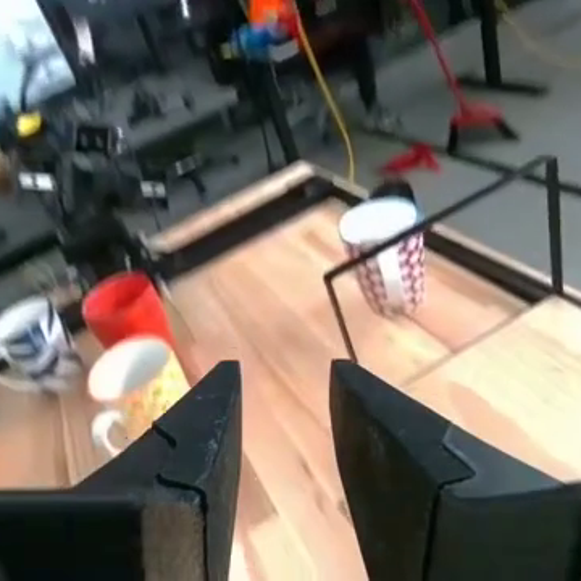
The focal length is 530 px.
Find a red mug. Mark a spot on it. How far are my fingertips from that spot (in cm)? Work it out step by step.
Where the fingertips would meet: pixel (290, 381), depth ≈ 10.9 cm
Red mug: pixel (125, 312), depth ≈ 57.8 cm
Ahead = object depth − fingertip depth = 57.8 − 10.9 = 46.9 cm
Right of the fingertips ≈ -13.6 cm
Down from the fingertips ≈ 0.3 cm
Straight-line distance = √(ahead² + right² + down²) = √(46.9² + (-13.6)² + 0.3²) = 48.8 cm
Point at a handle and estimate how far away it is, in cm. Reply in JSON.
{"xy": [110, 417], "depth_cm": 46.9}
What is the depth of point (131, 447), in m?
0.067
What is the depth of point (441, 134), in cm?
260.9
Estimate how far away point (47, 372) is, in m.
0.645
